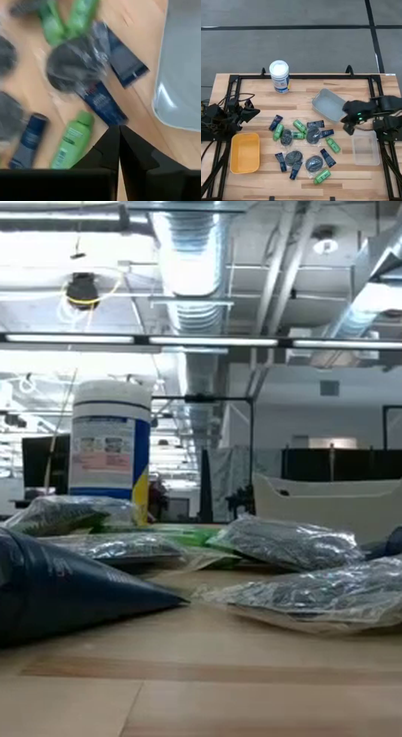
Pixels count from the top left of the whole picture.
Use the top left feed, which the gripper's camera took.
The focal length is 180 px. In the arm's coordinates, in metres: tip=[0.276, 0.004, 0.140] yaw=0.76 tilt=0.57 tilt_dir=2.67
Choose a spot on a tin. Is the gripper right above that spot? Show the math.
Tin: pixel (69, 66)
Spot straight below the gripper: (132, 134)
Error right in the picture ≈ -0.092 m
Error up in the picture ≈ 0.103 m
Picture right, in the arm's axes = (cos(yaw), sin(yaw)) = (cos(0.76), sin(0.76)) = (0.725, 0.689)
Picture up, in the arm's axes = (-sin(yaw), cos(yaw)) = (-0.689, 0.725)
Move = error right · picture right + error up · picture up = -0.092 · (0.725, 0.689) + 0.103 · (-0.689, 0.725) = (-0.138, 0.011) m
Target = tip + move = (0.276, 0.004) + (-0.138, 0.011) = (0.138, 0.015) m
Distance to move = √((-0.138)² + 0.011²) = 0.138 m
Lined up (within 0.02 m)? 0.138 ≥ 0.02, so no
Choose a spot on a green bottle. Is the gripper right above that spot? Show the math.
Green bottle: pixel (71, 139)
Spot straight below the gripper: (132, 134)
Error right in the picture ≈ -0.083 m
Error up in the picture ≈ -0.008 m
Picture right, in the arm's axes = (cos(yaw), sin(yaw)) = (cos(0.76), sin(0.76)) = (0.725, 0.689)
Picture up, in the arm's axes = (-sin(yaw), cos(yaw)) = (-0.689, 0.725)
Move = error right · picture right + error up · picture up = -0.083 · (0.725, 0.689) + (-0.008) · (-0.689, 0.725) = (-0.055, -0.063) m
Target = tip + move = (0.276, 0.004) + (-0.055, -0.063) = (0.221, -0.059) m
Distance to move = √((-0.055)² + (-0.063)²) = 0.084 m
Lined up (within 0.02 m)? 0.084 ≥ 0.02, so no
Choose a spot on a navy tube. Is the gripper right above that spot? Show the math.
Navy tube: pixel (101, 103)
Spot straight below the gripper: (132, 134)
Error right in the picture ≈ -0.040 m
Error up in the picture ≈ 0.042 m
Picture right, in the arm's axes = (cos(yaw), sin(yaw)) = (cos(0.76), sin(0.76)) = (0.725, 0.689)
Picture up, in the arm's axes = (-sin(yaw), cos(yaw)) = (-0.689, 0.725)
Move = error right · picture right + error up · picture up = -0.040 · (0.725, 0.689) + 0.042 · (-0.689, 0.725) = (-0.058, 0.003) m
Target = tip + move = (0.276, 0.004) + (-0.058, 0.003) = (0.218, 0.007) m
Distance to move = √((-0.058)² + 0.003²) = 0.058 m
Lined up (within 0.02 m)? 0.058 ≥ 0.02, so no
